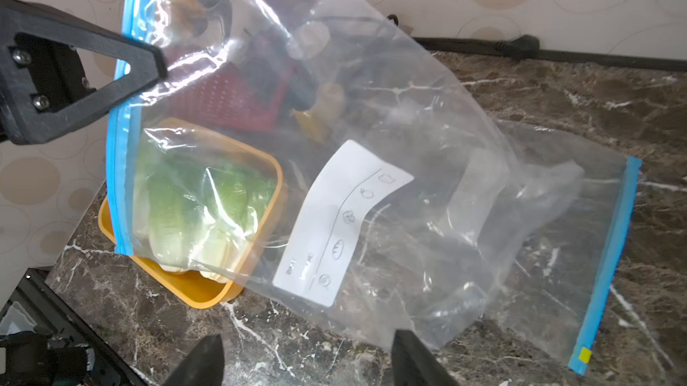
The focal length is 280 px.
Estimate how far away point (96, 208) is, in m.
0.67
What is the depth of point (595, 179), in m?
0.37
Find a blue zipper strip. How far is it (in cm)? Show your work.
Position in the image: (618, 229)
Endpoints: (576, 372), (638, 158)
Apparent size = √((638 − 576)² + (372 − 158)²) = 223 px
Physical size ≈ 26.6 cm
Distance = focal length × physical size / apparent size = 280 × 26.6 / 223 = 33.4 cm
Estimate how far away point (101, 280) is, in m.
0.59
